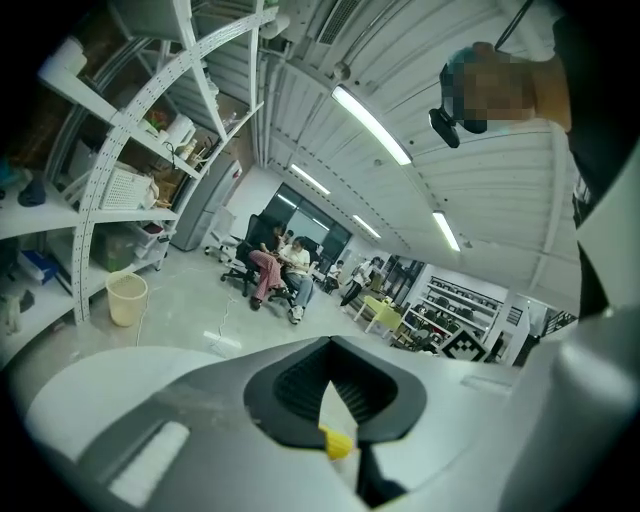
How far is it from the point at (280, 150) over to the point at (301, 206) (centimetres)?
165
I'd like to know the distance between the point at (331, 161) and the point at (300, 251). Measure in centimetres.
215
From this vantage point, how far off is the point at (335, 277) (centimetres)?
447
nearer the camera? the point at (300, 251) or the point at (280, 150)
point at (300, 251)
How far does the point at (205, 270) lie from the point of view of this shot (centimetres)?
165
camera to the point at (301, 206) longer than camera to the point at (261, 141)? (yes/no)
Yes.
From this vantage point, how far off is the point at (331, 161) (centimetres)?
291
